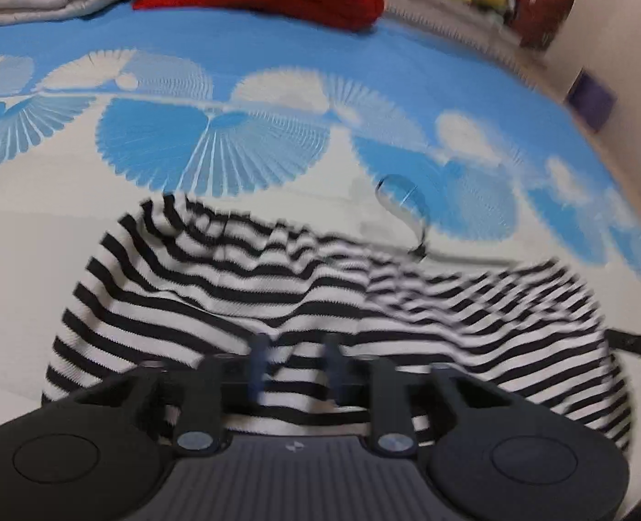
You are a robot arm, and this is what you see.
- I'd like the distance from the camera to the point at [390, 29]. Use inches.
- 30.5 in.
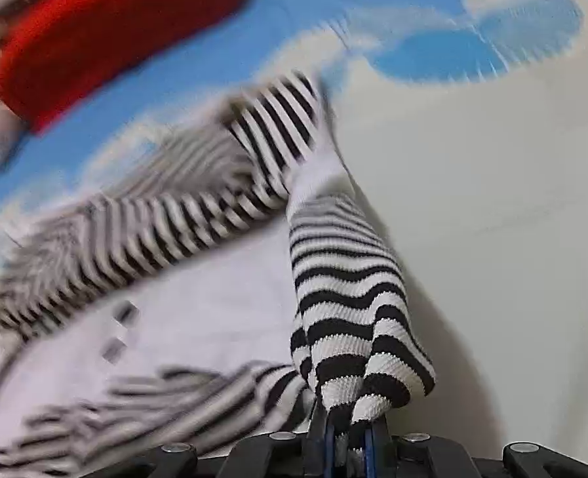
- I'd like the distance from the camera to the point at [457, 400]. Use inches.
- 9.9 in.
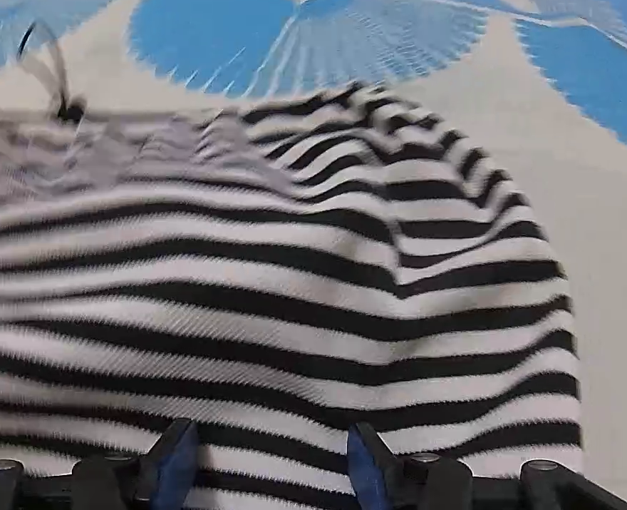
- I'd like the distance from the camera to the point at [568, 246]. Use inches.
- 10.2 in.
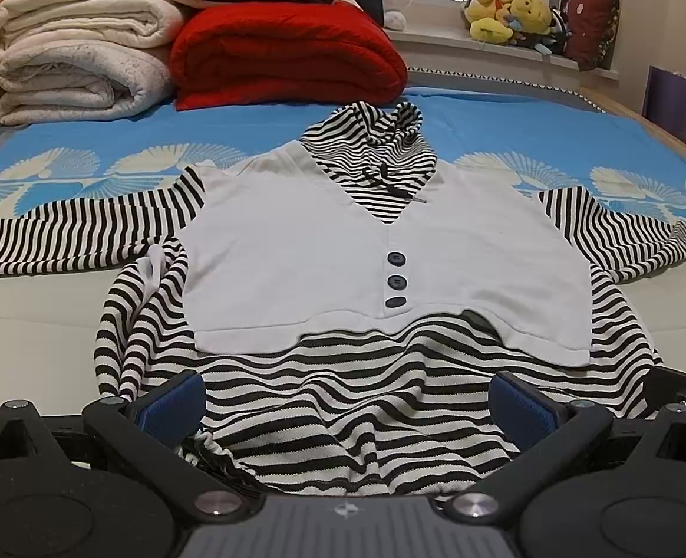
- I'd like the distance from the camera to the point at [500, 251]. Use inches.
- 19.1 in.
